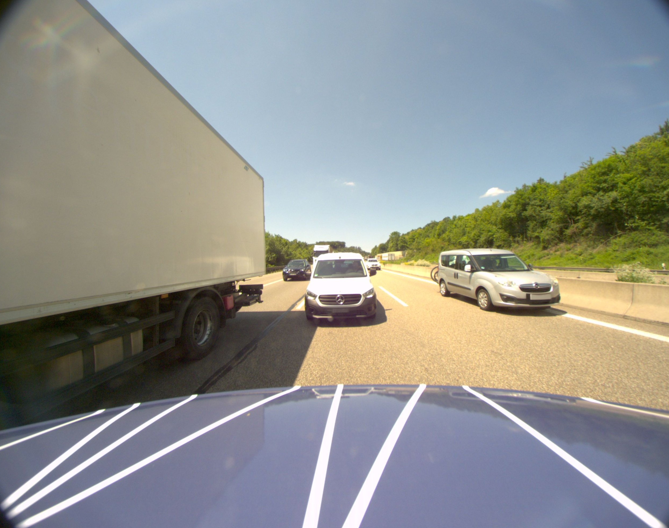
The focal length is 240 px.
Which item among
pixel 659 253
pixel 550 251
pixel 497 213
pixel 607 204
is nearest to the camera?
pixel 659 253

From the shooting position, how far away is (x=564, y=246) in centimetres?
3843

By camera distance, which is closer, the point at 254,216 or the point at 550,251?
the point at 254,216

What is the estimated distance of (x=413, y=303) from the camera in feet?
28.6

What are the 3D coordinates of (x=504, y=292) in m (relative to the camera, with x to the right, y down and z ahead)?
(4.62, 0.77, 6.50)

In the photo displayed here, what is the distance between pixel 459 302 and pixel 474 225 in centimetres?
6324

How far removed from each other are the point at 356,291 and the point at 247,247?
2.78 metres

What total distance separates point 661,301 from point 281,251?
5565 centimetres

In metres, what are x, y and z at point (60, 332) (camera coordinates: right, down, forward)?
(-2.22, 0.56, 2.04)

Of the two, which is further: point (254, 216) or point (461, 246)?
point (461, 246)

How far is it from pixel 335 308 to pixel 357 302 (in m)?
0.53

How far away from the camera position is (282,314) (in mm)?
7784

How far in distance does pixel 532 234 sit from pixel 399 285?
45660 mm

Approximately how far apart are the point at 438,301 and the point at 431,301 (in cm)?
26

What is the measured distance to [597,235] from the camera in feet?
111

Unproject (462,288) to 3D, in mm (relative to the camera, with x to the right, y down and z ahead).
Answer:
(4251, 837, 8011)

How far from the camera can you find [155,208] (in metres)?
3.05

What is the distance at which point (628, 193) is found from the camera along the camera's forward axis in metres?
28.5

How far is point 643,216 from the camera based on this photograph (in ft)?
93.5

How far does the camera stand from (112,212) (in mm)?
2487

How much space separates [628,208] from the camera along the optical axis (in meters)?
29.9

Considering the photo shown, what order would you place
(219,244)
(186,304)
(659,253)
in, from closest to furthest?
(186,304), (219,244), (659,253)

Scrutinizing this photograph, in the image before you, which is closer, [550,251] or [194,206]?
[194,206]
